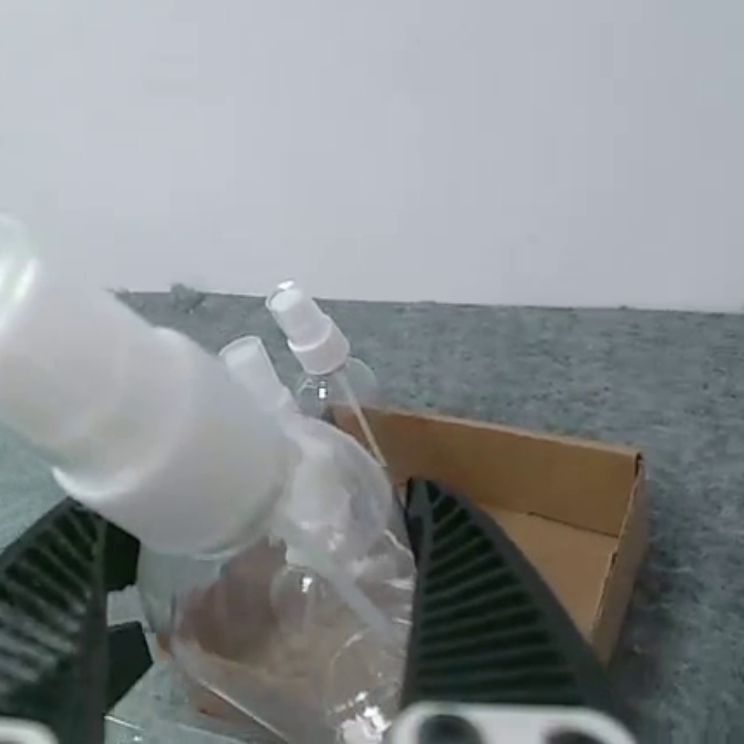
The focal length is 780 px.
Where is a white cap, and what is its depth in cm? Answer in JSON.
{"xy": [319, 345], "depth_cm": 33.3}
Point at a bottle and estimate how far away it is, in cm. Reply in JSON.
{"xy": [335, 384], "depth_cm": 35.2}
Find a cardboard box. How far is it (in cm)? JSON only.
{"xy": [567, 496], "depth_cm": 34.8}
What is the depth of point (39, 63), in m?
0.605
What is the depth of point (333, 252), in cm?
57.3
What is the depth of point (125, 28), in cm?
54.9
